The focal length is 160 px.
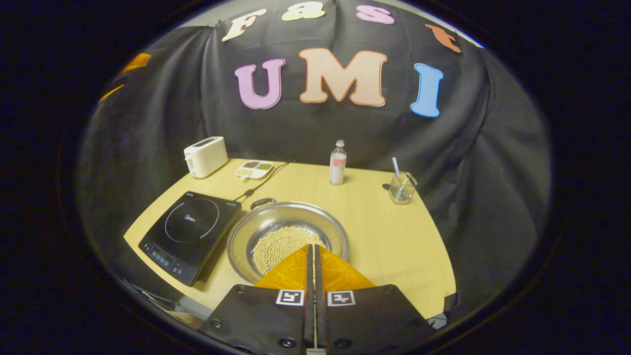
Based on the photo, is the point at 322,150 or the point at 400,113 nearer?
the point at 400,113

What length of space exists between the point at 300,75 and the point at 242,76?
0.30 metres

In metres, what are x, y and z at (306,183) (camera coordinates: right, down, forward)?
(-0.040, 0.008, 0.672)

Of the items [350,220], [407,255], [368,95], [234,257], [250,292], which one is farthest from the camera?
[368,95]

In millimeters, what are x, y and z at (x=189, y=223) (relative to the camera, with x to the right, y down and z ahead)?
(-367, 137, 336)

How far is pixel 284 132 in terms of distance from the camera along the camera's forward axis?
753mm

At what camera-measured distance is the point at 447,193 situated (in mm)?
671

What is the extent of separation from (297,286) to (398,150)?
0.77 m

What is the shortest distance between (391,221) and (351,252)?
193 millimetres

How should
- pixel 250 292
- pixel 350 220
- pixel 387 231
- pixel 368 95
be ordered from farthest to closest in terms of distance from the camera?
pixel 368 95 → pixel 350 220 → pixel 387 231 → pixel 250 292

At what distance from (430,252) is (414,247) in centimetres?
5.8

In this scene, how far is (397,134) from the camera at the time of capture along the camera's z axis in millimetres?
636

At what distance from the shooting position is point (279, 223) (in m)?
0.42

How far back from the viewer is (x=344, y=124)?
2.197 feet

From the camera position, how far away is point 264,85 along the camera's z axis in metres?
0.60

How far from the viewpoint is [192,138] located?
741 millimetres

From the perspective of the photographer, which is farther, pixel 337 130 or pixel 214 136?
pixel 214 136

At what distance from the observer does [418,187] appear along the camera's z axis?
77.2 cm

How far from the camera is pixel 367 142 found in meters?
0.70

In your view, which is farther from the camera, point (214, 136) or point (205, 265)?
point (214, 136)

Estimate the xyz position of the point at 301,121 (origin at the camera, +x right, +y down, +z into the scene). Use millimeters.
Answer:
(-65, -321, 700)

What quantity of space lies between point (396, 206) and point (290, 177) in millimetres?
470

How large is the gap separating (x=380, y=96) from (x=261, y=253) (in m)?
0.77
